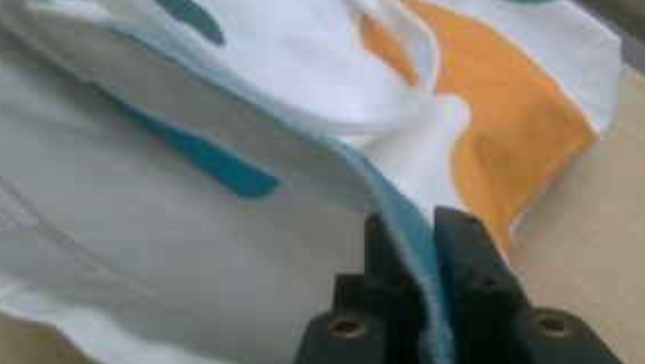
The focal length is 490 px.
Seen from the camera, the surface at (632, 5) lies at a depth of 54 in.
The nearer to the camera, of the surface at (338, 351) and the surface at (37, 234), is the surface at (338, 351).
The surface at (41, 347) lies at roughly 6 in from the camera.
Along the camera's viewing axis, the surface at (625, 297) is 10 in out.
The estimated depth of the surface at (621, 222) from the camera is 11 in.
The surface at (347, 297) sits 3 in from the camera.
